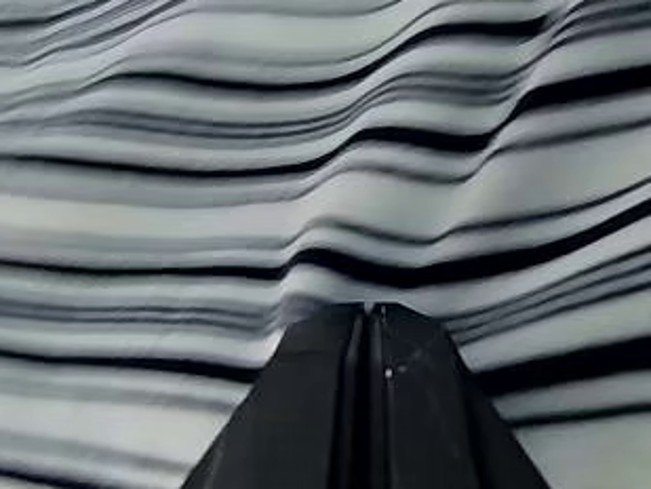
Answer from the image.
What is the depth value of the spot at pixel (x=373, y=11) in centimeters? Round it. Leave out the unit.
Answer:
14
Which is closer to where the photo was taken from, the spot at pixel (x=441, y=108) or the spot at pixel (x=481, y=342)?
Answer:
spot at pixel (x=481, y=342)
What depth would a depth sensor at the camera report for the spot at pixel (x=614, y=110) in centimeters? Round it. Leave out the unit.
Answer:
10
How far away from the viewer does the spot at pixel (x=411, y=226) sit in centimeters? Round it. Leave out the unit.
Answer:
10
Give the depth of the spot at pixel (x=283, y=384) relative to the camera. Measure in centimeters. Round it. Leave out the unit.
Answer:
7
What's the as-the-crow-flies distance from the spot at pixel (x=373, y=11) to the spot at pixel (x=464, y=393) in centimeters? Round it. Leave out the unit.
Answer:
10
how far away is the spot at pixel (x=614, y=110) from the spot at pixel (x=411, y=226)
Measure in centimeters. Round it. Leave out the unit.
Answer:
4
